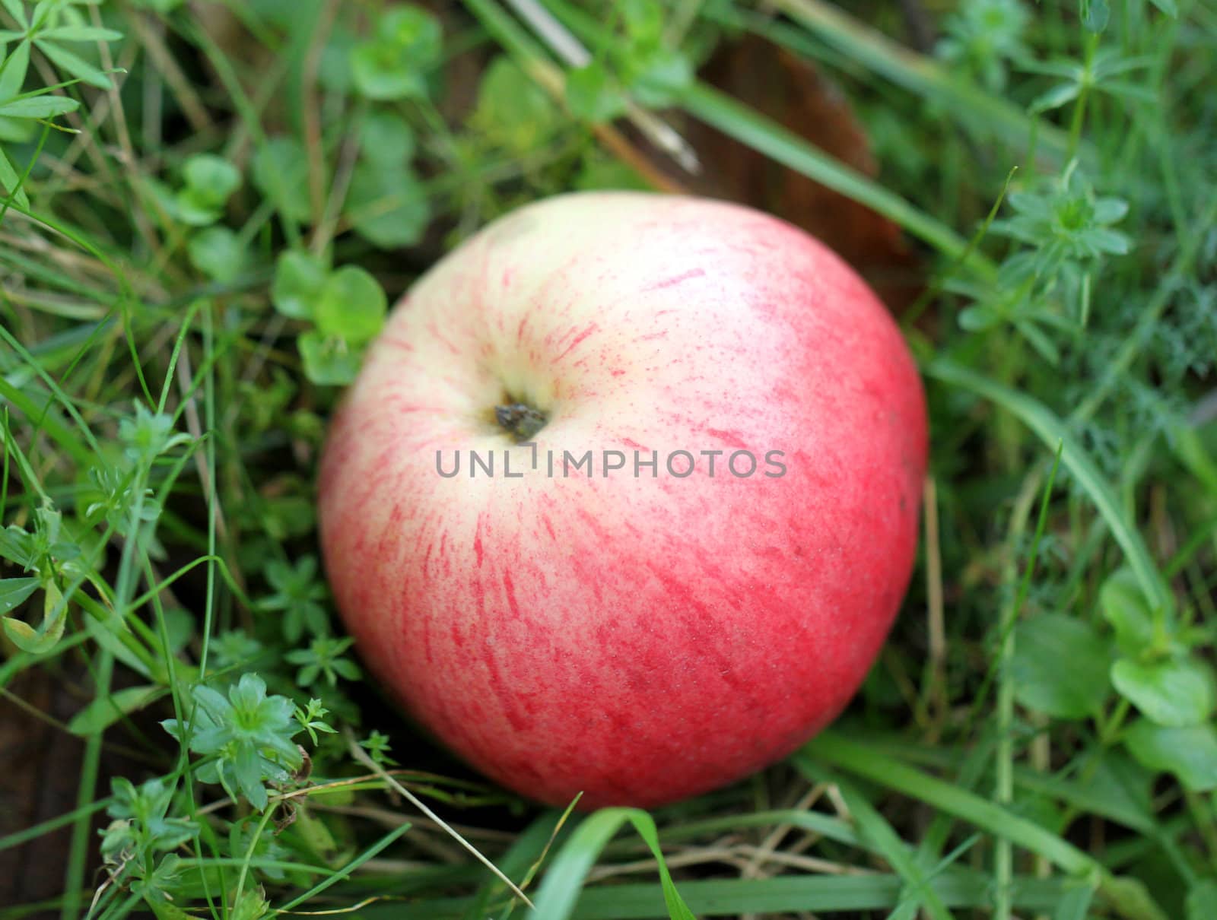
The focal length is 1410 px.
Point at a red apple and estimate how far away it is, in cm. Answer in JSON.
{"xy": [632, 548], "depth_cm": 15.6}
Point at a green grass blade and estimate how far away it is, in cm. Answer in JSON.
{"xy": [1075, 466], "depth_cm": 18.3}
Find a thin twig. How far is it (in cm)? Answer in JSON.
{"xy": [429, 812], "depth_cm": 15.5}
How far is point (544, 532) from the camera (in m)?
0.158
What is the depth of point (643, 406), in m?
0.160
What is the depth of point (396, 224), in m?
0.222
